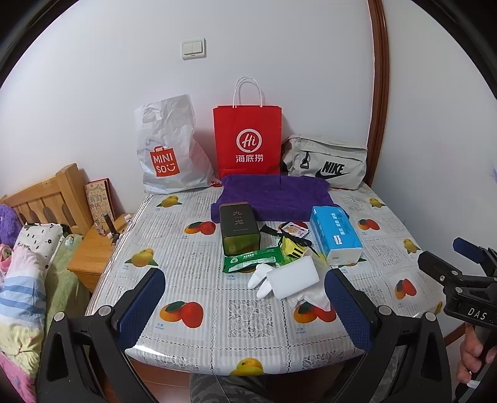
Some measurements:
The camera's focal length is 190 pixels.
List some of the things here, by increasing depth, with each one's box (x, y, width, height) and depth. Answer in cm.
1. white sponge: [267, 256, 53, 43], 30.1 cm
2. white plastic bag: [287, 248, 44, 63], 31.9 cm
3. blue tissue box: [310, 206, 53, 59], 37.7 cm
4. green packet: [223, 246, 60, 27], 38.0 cm
5. white plastic bag: [135, 95, 80, 99], 53.6 cm
6. wooden nightstand: [68, 215, 59, 78], 58.0 cm
7. purple towel: [211, 174, 126, 49], 60.4 cm
8. red paper bag: [213, 77, 68, 101], 60.7 cm
9. white Nike bag: [282, 136, 85, 54], 63.0 cm

